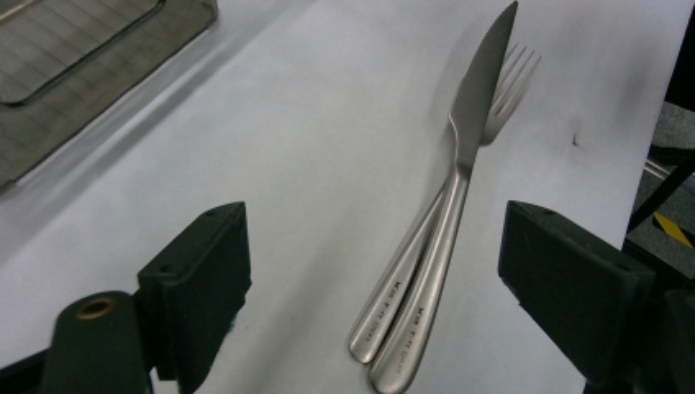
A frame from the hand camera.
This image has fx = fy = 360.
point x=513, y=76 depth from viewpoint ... 232 millimetres
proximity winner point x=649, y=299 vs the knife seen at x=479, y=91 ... point x=649, y=299
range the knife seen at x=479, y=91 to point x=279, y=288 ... 148 millimetres
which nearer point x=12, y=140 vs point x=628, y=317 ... point x=628, y=317
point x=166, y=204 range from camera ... 165 millimetres
